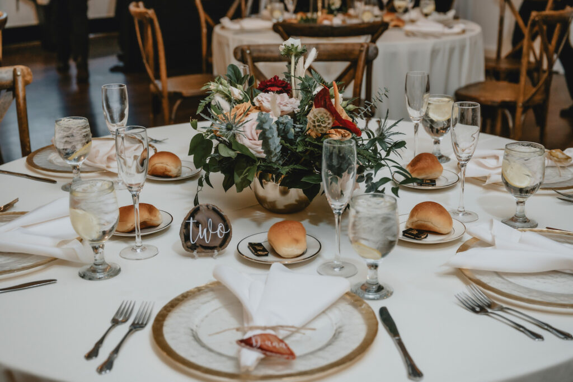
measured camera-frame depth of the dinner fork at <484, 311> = 141 cm
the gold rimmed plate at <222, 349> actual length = 32 cm
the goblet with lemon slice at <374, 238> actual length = 16 cm
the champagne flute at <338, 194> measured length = 22 cm
